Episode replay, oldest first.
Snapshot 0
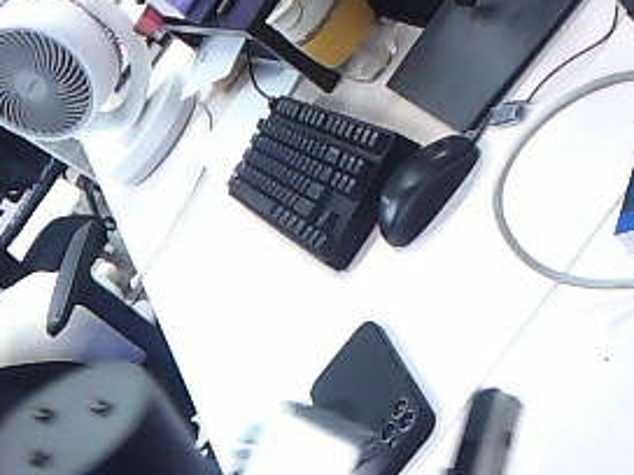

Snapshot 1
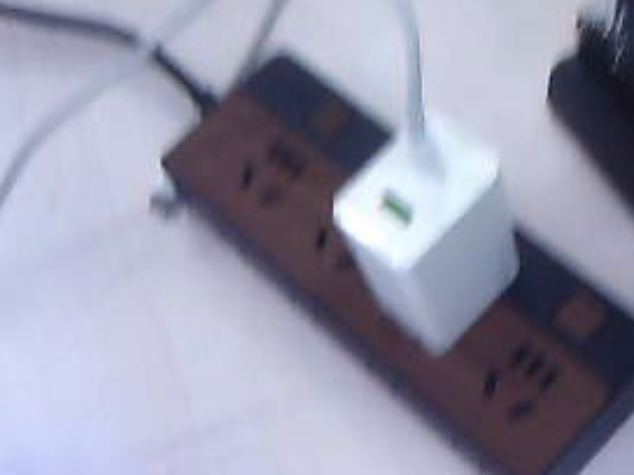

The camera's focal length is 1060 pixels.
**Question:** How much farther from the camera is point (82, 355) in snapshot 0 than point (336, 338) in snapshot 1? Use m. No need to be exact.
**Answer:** 1.6

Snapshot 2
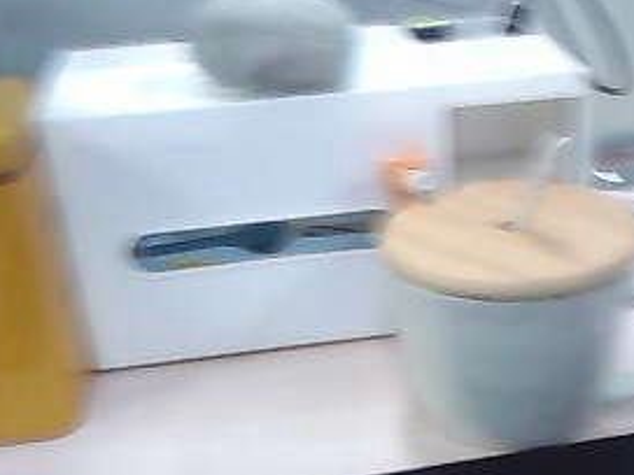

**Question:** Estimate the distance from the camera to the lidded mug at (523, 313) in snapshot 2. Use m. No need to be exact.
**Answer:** 0.4

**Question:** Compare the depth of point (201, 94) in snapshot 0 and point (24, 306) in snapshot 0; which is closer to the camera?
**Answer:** point (201, 94) in snapshot 0

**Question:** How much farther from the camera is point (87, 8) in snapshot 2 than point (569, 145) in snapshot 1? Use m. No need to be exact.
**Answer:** 0.2

